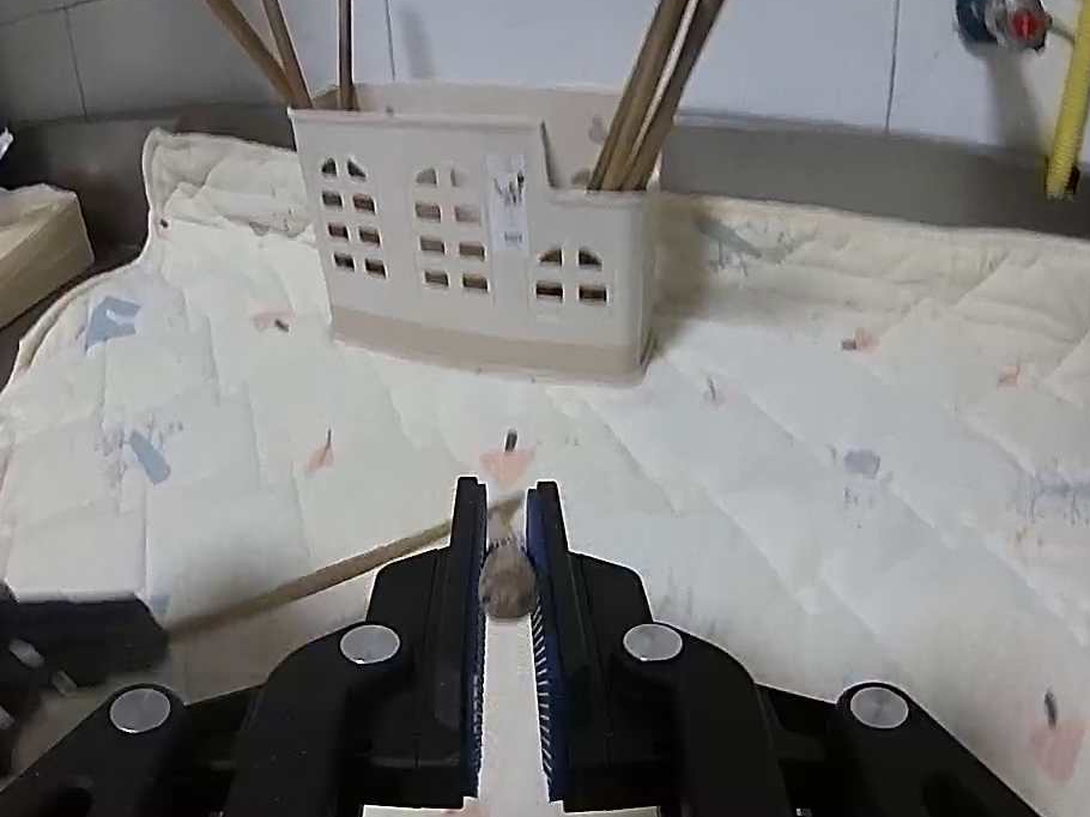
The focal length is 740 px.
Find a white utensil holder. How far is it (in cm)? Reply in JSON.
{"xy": [468, 246], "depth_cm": 37.3}
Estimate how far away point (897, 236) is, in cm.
40.2
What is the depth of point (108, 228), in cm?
61.5
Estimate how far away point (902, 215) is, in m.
0.40
